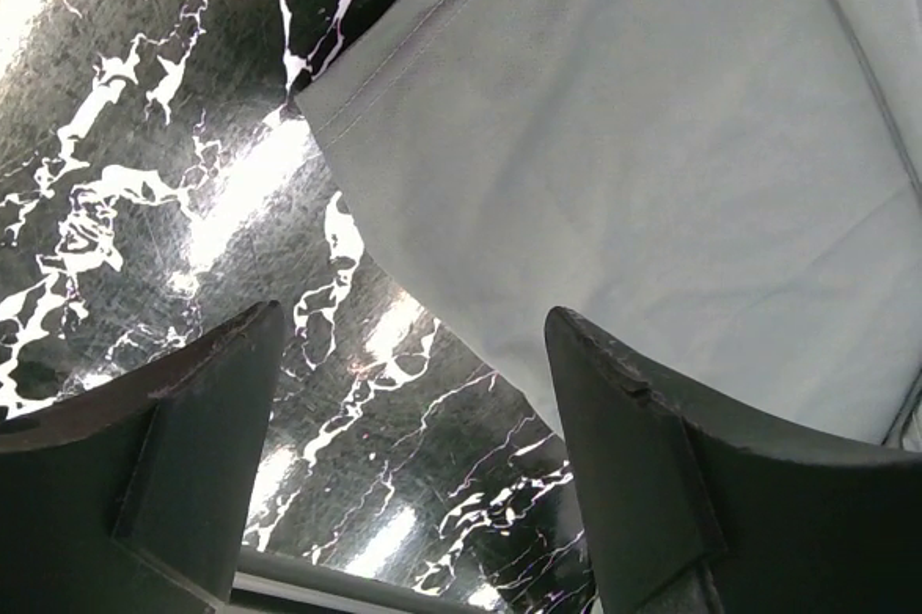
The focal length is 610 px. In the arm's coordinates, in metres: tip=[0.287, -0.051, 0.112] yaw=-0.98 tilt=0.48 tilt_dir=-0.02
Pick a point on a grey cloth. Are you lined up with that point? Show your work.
Grey cloth: pixel (633, 112)
Going straight down, the gripper lands at: (340, 173)
Gap right in the picture ≈ 0.125 m
Gap up in the picture ≈ 0.017 m
Picture right, in the arm's axes = (cos(yaw), sin(yaw)) = (cos(-0.98), sin(-0.98)) = (0.557, -0.830)
Picture up, in the arm's axes = (-sin(yaw), cos(yaw)) = (0.830, 0.557)
Move = gap right × picture right + gap up × picture up = 0.125 × (0.557, -0.830) + 0.017 × (0.830, 0.557) = (0.084, -0.094) m
Target = tip + move = (0.287, -0.051) + (0.084, -0.094) = (0.371, -0.145) m
Distance to move = √(0.084² + (-0.094)²) = 0.126 m
Lined up (within 0.02 m)? 0.126 ≥ 0.02, so no
